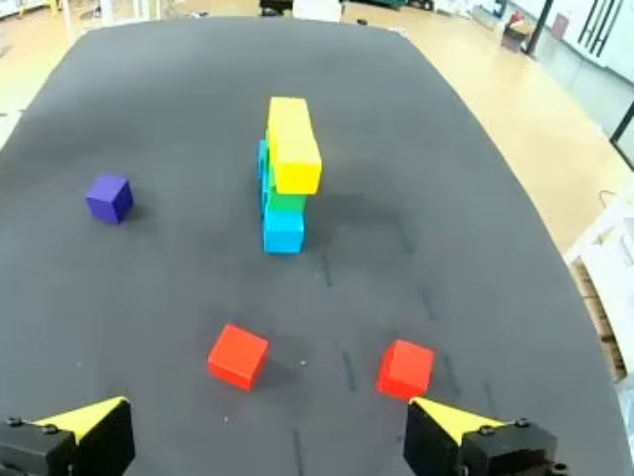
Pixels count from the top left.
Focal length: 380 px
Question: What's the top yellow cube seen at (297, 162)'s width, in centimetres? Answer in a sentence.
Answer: It measures about 3.4 cm.

